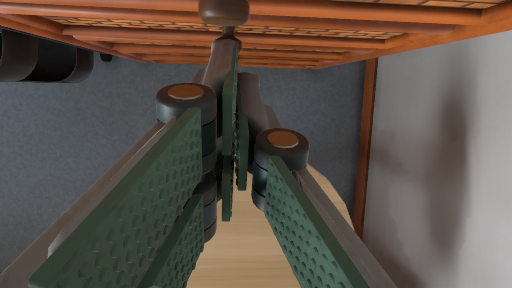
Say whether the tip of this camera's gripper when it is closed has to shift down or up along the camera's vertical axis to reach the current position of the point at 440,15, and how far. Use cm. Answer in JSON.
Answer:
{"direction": "up", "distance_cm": 7.1}

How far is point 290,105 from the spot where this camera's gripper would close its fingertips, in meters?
0.779

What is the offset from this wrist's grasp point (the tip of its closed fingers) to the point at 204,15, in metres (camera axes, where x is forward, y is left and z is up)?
(-0.005, 0.015, 0.046)

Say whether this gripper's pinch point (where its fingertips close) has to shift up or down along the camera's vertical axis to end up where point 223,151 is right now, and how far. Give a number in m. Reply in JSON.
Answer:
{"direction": "down", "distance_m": 0.019}

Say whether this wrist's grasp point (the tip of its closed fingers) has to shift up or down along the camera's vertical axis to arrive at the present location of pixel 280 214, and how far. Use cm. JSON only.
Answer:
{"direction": "down", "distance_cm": 3.9}

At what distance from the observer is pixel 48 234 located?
68 mm

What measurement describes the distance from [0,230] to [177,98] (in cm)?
109.9

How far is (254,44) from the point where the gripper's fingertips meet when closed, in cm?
26.8

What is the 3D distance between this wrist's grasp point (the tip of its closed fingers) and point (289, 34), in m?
0.234

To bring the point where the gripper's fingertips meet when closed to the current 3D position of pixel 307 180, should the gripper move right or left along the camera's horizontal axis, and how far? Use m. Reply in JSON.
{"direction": "right", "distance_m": 0.028}

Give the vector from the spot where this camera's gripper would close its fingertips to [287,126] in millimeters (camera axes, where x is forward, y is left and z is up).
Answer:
(776, -96, 31)

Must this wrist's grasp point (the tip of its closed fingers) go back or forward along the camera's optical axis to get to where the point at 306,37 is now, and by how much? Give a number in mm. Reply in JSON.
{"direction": "forward", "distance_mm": 207}

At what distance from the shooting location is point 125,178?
75 millimetres

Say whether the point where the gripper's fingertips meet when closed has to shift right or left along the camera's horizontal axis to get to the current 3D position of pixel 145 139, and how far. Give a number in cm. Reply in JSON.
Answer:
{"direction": "left", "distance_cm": 2.1}

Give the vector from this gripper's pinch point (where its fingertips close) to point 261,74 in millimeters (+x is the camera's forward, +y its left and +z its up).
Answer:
(748, -25, 168)

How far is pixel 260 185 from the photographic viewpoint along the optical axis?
127 mm

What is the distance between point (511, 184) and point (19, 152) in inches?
41.72

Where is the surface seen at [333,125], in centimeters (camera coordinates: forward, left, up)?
(95.8, -21.3, 5.1)

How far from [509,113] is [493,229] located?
0.526ft

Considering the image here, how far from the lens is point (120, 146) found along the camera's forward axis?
3.049ft
